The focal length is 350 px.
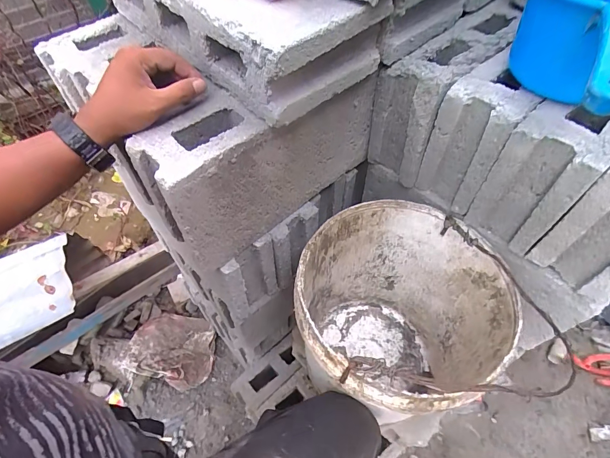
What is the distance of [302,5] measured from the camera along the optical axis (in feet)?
1.177

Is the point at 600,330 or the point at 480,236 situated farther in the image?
the point at 600,330

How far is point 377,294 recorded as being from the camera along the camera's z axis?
0.821 metres

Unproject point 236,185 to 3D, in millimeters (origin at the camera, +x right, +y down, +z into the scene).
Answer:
(-85, -54, 431)

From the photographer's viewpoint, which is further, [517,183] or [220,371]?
[220,371]

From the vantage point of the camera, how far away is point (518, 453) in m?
1.185

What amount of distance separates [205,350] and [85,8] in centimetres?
134.3

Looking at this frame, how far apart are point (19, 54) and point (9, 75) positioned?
0.334 ft

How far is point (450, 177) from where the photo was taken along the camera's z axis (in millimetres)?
542

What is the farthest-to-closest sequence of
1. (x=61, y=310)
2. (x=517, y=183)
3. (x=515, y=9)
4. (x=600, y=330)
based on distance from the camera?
(x=600, y=330), (x=61, y=310), (x=515, y=9), (x=517, y=183)

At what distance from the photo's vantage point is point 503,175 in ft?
1.503

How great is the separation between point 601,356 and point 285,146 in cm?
150.4

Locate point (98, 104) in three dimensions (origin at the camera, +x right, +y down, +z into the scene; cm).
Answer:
(-23.5, -14.1, 38.9)

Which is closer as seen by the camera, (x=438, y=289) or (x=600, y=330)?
(x=438, y=289)

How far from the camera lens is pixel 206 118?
0.416 m

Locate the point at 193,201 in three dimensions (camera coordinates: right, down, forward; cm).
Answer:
(-12.7, -3.1, 39.2)

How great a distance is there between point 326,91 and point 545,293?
42.7 cm

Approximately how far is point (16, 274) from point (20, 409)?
30.23 inches

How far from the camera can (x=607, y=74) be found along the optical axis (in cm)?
26.4

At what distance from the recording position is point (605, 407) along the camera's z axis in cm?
124.3

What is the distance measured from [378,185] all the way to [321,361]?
13.49 inches

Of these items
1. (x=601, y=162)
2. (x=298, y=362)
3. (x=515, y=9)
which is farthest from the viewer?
(x=298, y=362)

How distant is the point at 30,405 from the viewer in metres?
0.269
